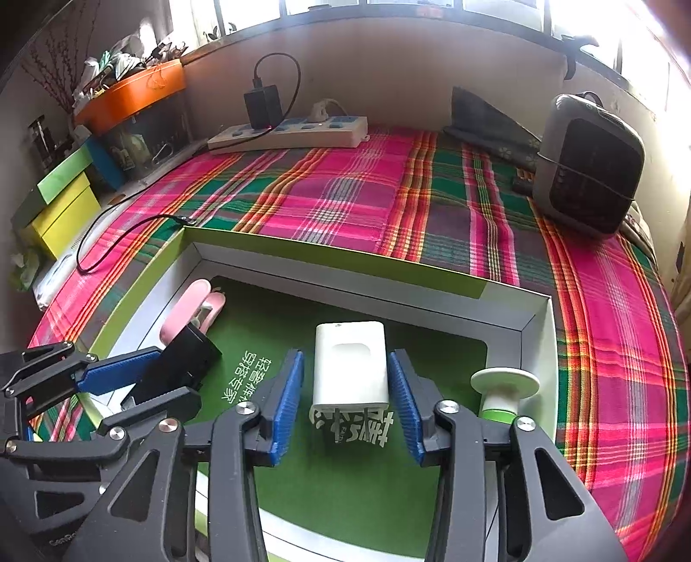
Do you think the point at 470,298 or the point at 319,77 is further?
the point at 319,77

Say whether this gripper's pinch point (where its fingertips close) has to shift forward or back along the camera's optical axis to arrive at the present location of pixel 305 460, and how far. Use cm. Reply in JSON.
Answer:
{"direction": "back", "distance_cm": 2.5}

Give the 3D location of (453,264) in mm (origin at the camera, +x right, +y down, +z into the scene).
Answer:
(76, -18, 174)

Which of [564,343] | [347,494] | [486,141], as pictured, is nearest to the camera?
[347,494]

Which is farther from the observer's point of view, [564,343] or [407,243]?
[407,243]

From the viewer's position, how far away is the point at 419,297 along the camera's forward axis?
13.8 cm

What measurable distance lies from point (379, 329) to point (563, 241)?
0.21 meters

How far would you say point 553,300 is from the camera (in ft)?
0.48

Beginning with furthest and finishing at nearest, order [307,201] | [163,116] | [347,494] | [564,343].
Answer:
[163,116]
[307,201]
[564,343]
[347,494]

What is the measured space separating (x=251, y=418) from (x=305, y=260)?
9.7 centimetres

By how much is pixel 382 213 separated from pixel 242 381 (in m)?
0.16

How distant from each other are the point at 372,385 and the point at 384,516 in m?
0.06

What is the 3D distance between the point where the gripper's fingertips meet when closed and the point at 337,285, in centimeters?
4.7

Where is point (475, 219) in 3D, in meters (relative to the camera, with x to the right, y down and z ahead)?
(0.110, -0.059, 0.199)

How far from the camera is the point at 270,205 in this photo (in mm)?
235

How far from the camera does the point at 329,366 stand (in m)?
0.11

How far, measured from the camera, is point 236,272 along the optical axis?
0.18 m

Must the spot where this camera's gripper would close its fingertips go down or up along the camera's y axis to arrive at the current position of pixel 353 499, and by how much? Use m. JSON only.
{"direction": "down", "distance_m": 0.057}

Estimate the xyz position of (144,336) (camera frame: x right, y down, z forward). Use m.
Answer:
(-0.144, 0.034, 0.149)

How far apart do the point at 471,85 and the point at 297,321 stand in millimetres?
394

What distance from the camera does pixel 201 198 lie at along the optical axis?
0.877 feet

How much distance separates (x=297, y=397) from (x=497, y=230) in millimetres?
197

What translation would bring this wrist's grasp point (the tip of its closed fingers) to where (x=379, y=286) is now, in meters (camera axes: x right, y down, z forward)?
(0.018, -0.039, 0.014)

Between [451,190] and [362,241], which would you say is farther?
[451,190]

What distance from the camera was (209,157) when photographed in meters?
0.36

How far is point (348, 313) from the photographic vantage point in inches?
6.01

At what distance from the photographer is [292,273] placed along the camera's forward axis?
162 mm
